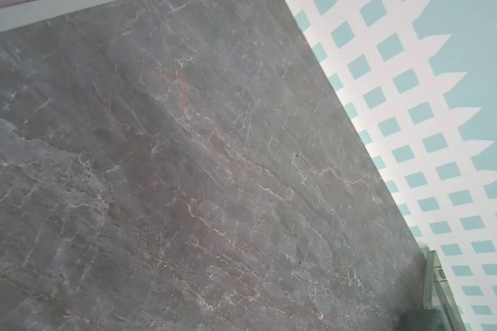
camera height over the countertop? 20.5 centimetres
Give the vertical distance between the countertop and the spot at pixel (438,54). 13.6 centimetres
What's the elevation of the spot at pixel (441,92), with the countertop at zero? 12.1 centimetres
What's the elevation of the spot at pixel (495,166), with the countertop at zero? 14.4 centimetres
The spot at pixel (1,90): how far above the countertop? 0.0 centimetres
